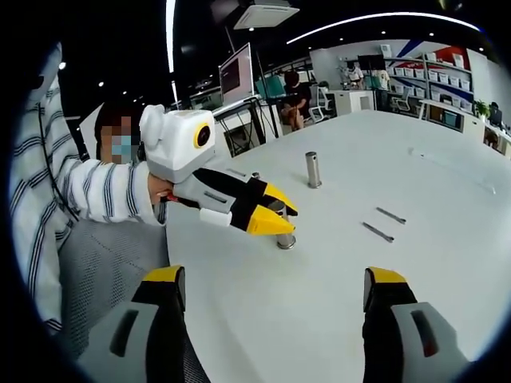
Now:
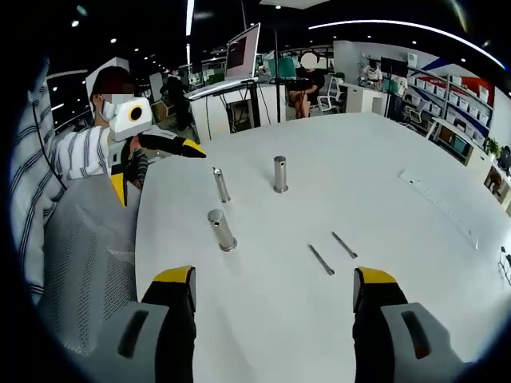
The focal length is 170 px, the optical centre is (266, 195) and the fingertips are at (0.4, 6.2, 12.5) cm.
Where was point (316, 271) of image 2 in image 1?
[377, 242]
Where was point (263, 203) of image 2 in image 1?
[303, 200]
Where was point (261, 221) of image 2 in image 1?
[309, 214]
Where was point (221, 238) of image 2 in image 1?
[279, 237]
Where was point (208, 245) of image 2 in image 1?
[264, 247]
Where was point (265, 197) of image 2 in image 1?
[303, 194]
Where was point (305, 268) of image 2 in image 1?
[366, 242]
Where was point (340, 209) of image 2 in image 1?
[374, 188]
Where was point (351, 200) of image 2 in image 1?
[380, 179]
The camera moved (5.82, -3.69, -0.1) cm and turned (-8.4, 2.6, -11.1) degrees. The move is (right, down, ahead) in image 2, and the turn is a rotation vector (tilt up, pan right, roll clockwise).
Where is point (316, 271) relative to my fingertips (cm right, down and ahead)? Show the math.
In image 1: (377, 242)
Lens distortion: too large to triangulate
Depth by eye ≈ 18.9 cm
Right of the camera ≈ 6.3 cm
Down from the camera ≈ 9.5 cm
From the fingertips = (right, down, depth) - fingertips = (6.3, 9.5, 18.9) - (0.4, 6.2, 12.5) = (5.9, 3.3, 6.4) cm
If I closed now, would that point be between the fingertips? no
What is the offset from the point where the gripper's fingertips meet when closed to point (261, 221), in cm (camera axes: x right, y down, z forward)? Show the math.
In image 1: (309, 214)
Lens distortion: small
Corrected for the turn = (309, 214) rotated by (8.4, -2.6, 11.1) degrees = (299, 196)
Parallax in x = 299 - 261 = 38 px
Pixels from centre = 299 - 266 = 33 px
Depth = (focal length * move right - pixels from centre * move ahead) / parallax = (170 * 5.82 - 33 * (-0.1)) / 38 = (989.4 - (-3.3)) / 38 = 992.7 / 38 = 26.1 cm
Right of the camera = (x - centre x) * depth / focal length = (261 - 266) * 26.1 / 170 = -0.8 cm
Down from the camera = (y - centre y) * depth / focal length = (221 - 195) * 26.1 / 170 = 4.0 cm
From the fingertips = (right, down, depth) - fingertips = (-0.8, 4.0, 26.1) - (0.4, 6.2, 12.5) = (-1.2, -2.2, 13.6) cm
If I closed now, would that point be between the fingertips? no
